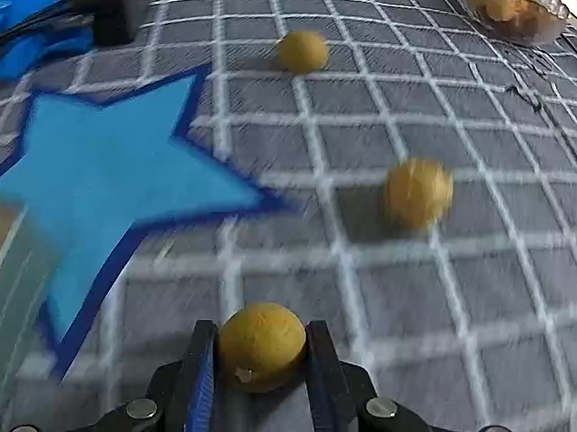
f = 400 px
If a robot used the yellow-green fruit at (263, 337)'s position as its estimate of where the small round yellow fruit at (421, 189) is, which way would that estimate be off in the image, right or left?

Left

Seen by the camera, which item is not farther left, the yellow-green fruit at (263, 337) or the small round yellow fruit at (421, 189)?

The small round yellow fruit

